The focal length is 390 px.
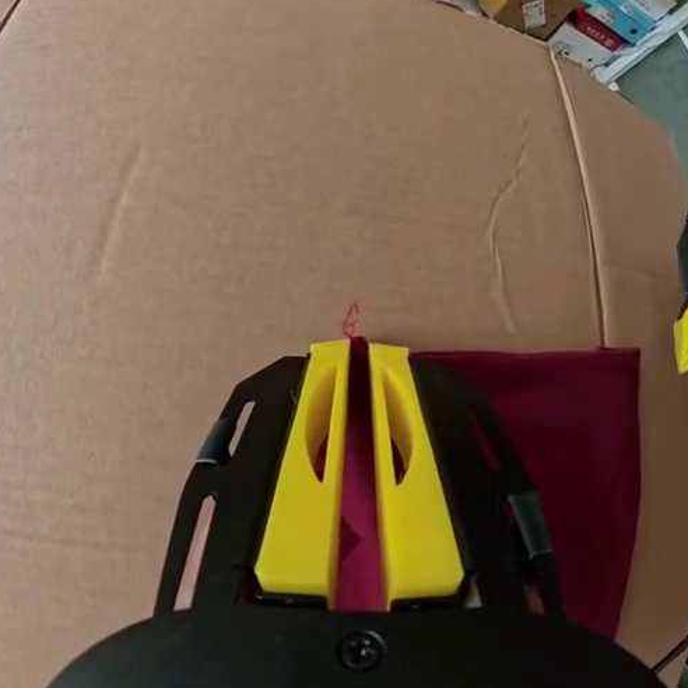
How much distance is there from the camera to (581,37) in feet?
5.162

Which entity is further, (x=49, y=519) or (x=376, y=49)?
(x=376, y=49)

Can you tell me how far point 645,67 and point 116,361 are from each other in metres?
2.762

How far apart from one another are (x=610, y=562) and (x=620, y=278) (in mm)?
284

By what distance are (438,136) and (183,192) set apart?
0.714 ft

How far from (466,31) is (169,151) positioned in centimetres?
34.8

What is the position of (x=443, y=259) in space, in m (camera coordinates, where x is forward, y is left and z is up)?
(0.295, -0.077, 0.066)

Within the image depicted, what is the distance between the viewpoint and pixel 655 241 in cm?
38.0

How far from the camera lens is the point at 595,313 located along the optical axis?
0.326m

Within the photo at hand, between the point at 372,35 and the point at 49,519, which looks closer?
the point at 49,519

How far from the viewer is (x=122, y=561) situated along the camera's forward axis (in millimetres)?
221

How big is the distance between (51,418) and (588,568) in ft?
1.483

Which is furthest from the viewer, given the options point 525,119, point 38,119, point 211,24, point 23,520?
point 525,119

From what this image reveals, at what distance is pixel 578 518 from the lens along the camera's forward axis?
28.0 cm

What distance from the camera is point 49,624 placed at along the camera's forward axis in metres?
0.197

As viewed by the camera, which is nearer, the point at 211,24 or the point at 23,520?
the point at 23,520

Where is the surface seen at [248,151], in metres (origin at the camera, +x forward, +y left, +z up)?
(0.275, 0.073, 0.146)

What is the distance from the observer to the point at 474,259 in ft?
0.989

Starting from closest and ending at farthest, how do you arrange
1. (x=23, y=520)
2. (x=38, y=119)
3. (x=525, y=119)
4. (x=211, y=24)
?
1. (x=23, y=520)
2. (x=38, y=119)
3. (x=211, y=24)
4. (x=525, y=119)

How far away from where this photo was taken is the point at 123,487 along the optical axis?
9.00 inches

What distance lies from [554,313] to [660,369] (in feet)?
0.620

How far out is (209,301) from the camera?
256 mm

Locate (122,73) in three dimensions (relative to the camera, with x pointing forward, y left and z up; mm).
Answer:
(261, 192, 233)
